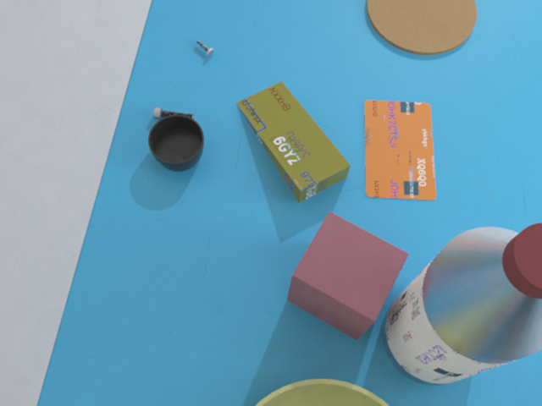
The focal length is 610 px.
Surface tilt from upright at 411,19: 90 deg
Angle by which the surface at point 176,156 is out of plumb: 90 deg
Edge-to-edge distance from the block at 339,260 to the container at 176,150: 4 in
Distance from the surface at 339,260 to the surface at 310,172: 4 in
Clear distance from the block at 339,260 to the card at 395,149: 2 in
